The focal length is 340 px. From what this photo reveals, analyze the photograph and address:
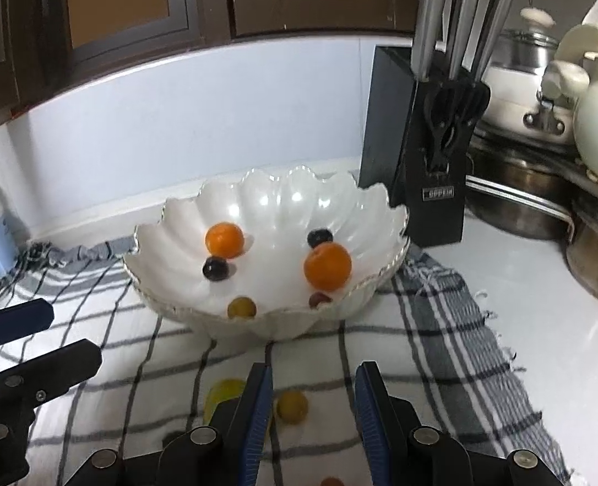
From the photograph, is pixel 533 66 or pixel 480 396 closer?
pixel 480 396

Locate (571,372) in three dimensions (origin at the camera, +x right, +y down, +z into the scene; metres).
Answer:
(0.236, 0.105, 0.207)

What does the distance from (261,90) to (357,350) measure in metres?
0.365

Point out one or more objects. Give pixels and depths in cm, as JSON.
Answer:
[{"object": "white scalloped bowl", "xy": [177, 221], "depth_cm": 39.6}, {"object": "black knife block", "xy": [419, 149], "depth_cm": 33.7}]

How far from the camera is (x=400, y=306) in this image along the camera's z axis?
1.000 ft

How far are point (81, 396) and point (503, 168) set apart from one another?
1.746 ft

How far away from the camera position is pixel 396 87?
1.017 ft

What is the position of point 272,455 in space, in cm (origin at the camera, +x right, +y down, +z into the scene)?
(-1.9, 13.8, 19.1)

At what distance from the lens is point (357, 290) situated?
0.753 ft

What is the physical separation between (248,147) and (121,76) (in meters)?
0.220

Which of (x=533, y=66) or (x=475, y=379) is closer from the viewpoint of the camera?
(x=475, y=379)

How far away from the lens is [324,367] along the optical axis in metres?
0.253

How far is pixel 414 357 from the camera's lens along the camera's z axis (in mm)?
251

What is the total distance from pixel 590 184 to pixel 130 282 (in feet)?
1.737

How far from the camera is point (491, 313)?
0.918ft

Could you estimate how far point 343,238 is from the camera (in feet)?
1.255

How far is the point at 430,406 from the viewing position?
0.210 m

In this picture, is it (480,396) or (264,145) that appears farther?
(264,145)
